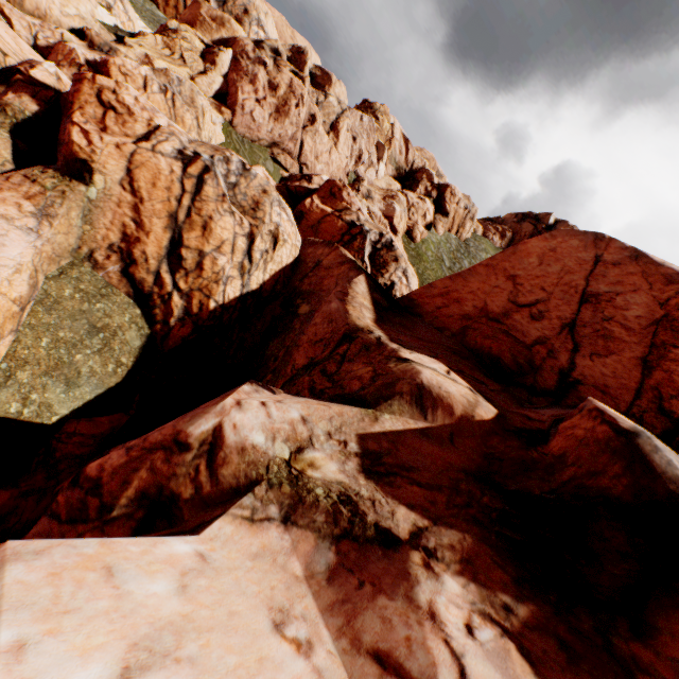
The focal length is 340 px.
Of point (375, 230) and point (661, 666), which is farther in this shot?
point (375, 230)

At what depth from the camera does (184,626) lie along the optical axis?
3.91m

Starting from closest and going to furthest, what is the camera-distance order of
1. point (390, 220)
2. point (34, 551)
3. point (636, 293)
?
point (34, 551) → point (636, 293) → point (390, 220)

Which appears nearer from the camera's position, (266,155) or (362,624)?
(362,624)

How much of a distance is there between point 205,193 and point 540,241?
19135mm

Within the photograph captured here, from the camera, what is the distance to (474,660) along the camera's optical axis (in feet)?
15.6

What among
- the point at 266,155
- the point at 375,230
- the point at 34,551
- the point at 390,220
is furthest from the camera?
the point at 390,220

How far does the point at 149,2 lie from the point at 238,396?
86.2 metres

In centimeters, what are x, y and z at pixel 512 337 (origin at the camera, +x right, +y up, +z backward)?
(970, 9, -1898)

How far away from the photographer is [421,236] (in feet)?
147

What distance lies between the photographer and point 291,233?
19.7 m

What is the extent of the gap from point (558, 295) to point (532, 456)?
1257cm

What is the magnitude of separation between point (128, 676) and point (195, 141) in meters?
19.9

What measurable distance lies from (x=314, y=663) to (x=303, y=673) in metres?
0.25

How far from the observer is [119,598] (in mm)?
3793

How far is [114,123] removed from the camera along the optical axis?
14562 millimetres

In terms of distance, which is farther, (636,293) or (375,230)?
(375,230)

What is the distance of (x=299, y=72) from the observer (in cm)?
2903

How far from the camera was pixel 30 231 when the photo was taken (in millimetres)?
11617

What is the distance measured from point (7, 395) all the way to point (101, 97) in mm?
12813

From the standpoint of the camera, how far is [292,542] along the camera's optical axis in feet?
20.9

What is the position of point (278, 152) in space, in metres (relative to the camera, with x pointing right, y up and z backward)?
(-5.01, 15.37, -27.88)

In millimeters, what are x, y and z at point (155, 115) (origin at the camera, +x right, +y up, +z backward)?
(-8446, 10296, -15578)
